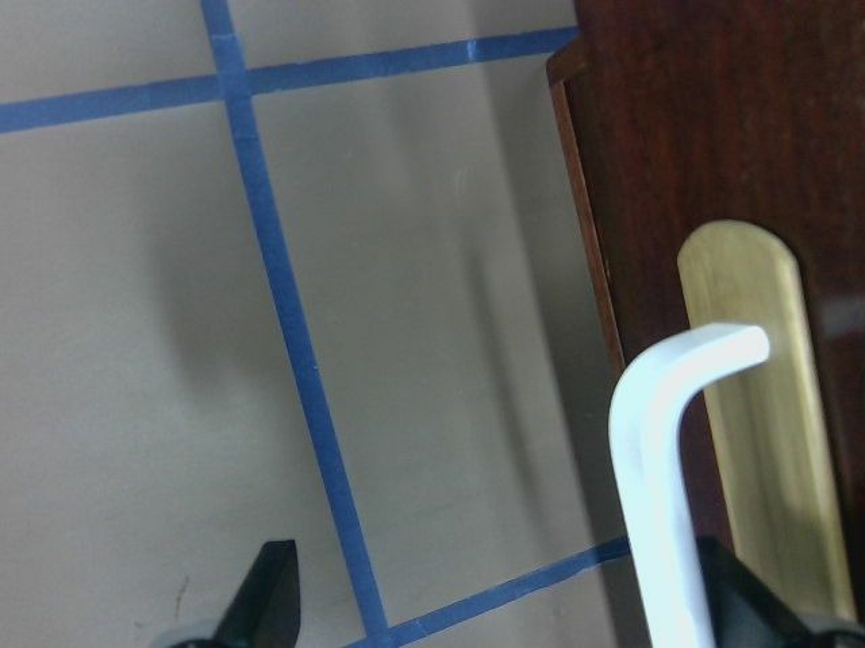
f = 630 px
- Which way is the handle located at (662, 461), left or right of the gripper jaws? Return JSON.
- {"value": "right"}
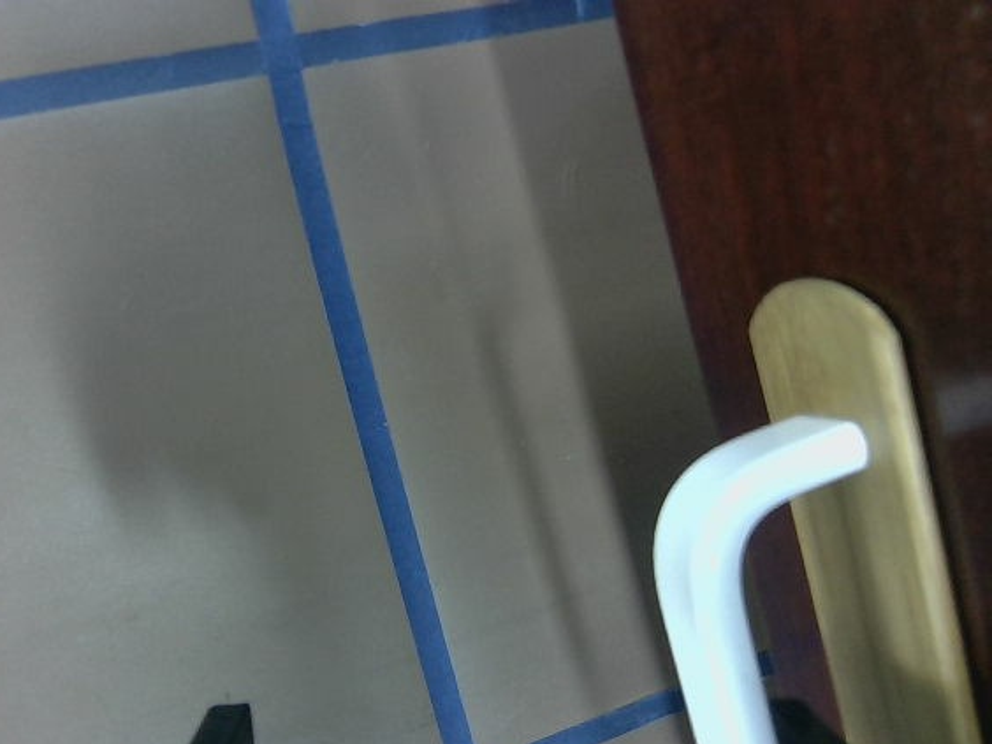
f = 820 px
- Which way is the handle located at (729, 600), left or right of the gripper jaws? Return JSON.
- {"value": "right"}
